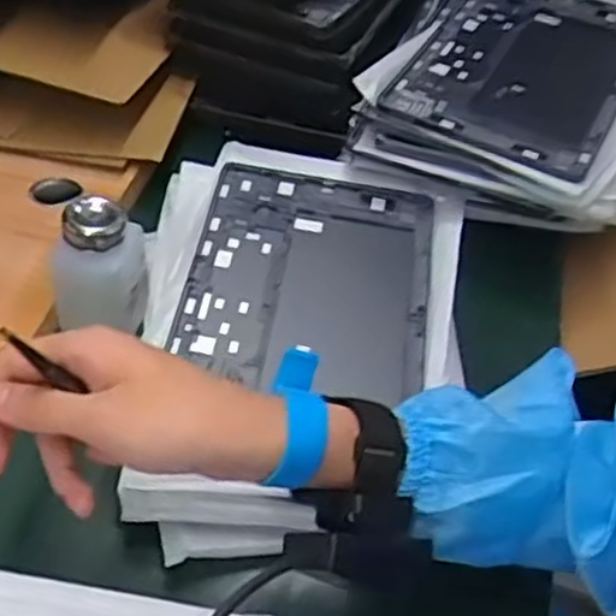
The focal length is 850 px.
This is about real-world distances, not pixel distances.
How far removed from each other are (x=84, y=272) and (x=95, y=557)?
181mm

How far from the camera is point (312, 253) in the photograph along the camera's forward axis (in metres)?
0.62

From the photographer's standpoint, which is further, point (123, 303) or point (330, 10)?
point (330, 10)

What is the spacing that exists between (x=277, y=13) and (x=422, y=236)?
205mm

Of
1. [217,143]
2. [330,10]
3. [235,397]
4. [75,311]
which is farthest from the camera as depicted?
[217,143]

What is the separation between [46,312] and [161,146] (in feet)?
0.57

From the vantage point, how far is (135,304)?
60.6 centimetres

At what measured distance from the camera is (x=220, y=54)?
700 millimetres

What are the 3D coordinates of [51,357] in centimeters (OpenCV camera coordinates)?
(-11.5, 2.2, 38.1)

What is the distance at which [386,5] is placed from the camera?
0.73 metres

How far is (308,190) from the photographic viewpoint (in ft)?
2.17

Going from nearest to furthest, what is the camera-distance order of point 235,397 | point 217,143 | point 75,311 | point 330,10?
point 235,397
point 75,311
point 330,10
point 217,143

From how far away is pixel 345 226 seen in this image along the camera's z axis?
643mm

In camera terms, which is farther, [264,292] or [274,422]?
[264,292]

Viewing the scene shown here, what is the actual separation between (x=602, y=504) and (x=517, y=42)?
0.43 meters

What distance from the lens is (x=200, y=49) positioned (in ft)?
2.31

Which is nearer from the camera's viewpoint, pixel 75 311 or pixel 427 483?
pixel 427 483

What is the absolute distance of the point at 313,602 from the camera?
435 mm

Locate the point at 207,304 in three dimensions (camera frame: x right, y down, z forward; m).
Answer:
(-0.068, -0.002, 0.579)

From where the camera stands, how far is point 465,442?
408 mm

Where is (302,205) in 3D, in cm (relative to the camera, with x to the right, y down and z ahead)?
(-0.4, -7.9, 64.8)

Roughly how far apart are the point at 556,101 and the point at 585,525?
0.36 metres

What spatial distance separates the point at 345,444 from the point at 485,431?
6.9cm
